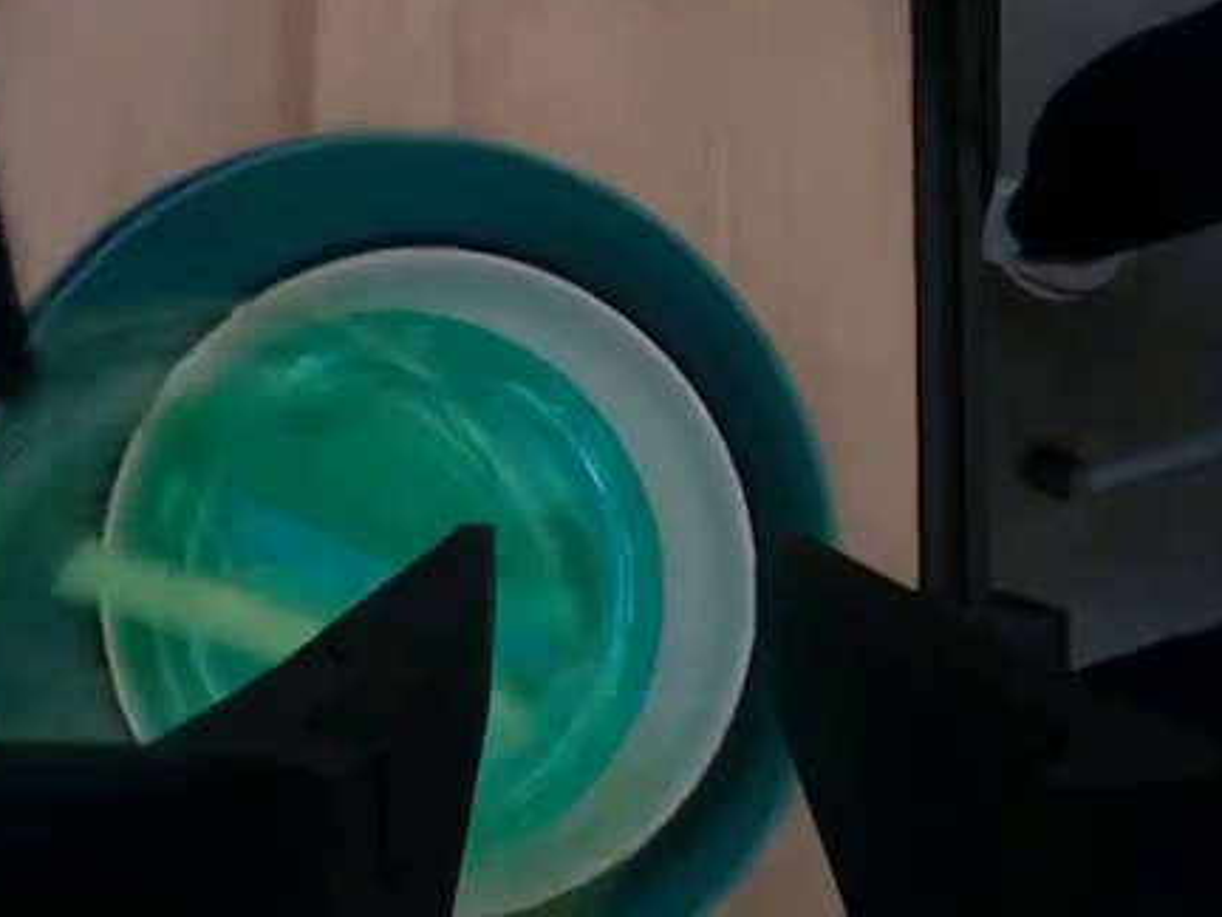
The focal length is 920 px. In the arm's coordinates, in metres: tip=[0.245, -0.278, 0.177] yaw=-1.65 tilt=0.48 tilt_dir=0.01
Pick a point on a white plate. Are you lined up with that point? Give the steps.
White plate: at (711, 508)
Spot straight below the gripper: (617, 555)
Error right in the image ~ 0.026 m
Error up in the image ~ 0.013 m
Image right, in the arm's axes = (cos(yaw), sin(yaw)) = (cos(-1.65), sin(-1.65)) = (-0.079, -0.997)
Image up, in the arm's axes = (-sin(yaw), cos(yaw)) = (0.997, -0.079)
Move = error right * image right + error up * image up = 0.026 * (-0.079, -0.997) + 0.013 * (0.997, -0.079) = (0.011, -0.027) m
Goal = tip + move = (0.245, -0.278) + (0.011, -0.027) = (0.256, -0.305) m
Distance to move = sqrt(0.011**2 + (-0.027)**2) = 0.029 m
Lined up (within 0.02 m)? 0.029 >= 0.02, so no
